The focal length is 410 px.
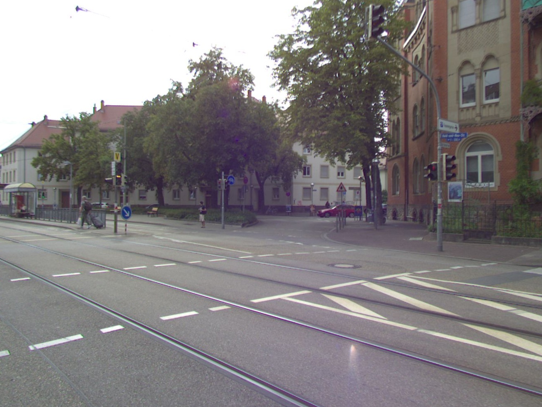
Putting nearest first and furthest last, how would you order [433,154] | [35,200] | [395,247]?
[395,247] < [433,154] < [35,200]

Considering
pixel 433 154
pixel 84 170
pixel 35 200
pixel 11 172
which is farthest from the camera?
pixel 11 172

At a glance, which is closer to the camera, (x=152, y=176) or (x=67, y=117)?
(x=152, y=176)

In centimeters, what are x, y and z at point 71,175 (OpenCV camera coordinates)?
(-2986, -411, 6048)

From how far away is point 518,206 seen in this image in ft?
52.9

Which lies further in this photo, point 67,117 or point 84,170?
point 67,117

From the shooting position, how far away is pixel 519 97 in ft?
62.1

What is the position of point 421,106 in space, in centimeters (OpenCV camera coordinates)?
(1046, -656, 2880)

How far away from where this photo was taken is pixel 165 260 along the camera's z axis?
1055 cm

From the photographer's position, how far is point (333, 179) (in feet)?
189

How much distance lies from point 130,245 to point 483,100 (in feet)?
58.2

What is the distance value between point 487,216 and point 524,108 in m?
4.62

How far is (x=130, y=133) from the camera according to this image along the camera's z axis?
149ft

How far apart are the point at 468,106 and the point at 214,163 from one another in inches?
644

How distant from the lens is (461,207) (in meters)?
18.5

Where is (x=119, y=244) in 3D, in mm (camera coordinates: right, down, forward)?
(-5707, 1468, 15281)

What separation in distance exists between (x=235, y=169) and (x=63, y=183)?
4858 centimetres

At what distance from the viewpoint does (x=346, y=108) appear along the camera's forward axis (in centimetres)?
2112

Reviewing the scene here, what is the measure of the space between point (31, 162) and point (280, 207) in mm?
41365

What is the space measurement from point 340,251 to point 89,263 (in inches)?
301

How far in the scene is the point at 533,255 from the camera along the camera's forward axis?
1203 centimetres

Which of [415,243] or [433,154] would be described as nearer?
[415,243]

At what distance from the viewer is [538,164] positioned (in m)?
18.6
